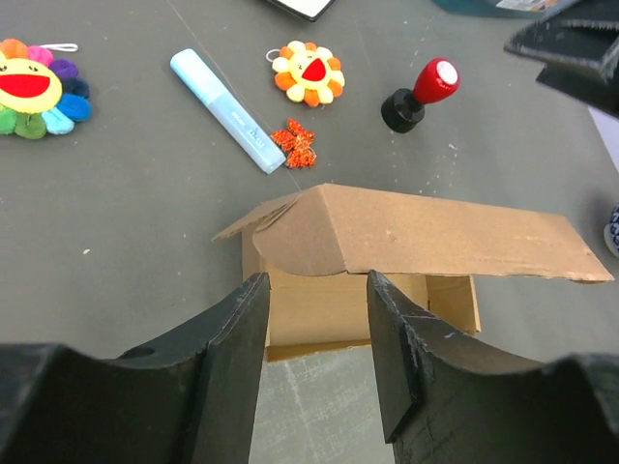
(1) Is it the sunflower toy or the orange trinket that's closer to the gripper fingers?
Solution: Pretty sure it's the orange trinket.
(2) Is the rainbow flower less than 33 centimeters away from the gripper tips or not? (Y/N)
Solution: Y.
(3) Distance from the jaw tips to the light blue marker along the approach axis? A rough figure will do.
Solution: Something like 19 centimeters.
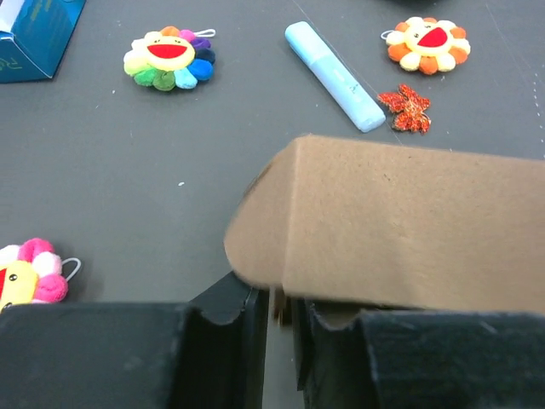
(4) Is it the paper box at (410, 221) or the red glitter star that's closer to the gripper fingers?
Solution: Pretty sure it's the paper box.
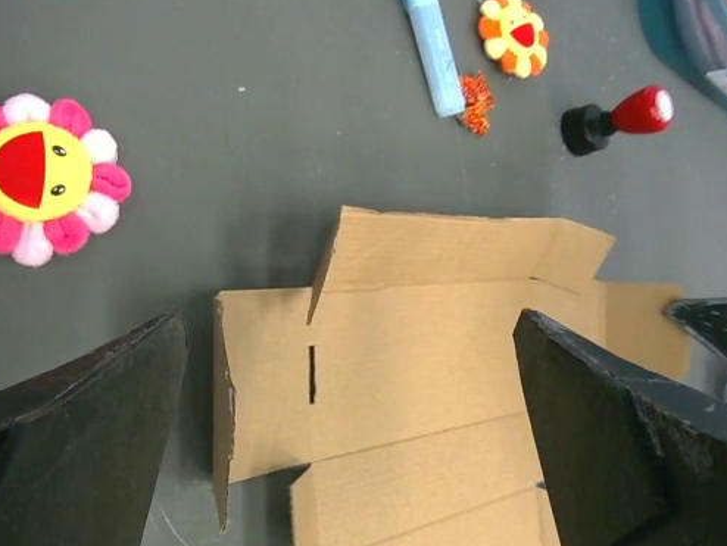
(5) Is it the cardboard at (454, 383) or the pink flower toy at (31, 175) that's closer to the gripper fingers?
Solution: Pretty sure it's the pink flower toy.
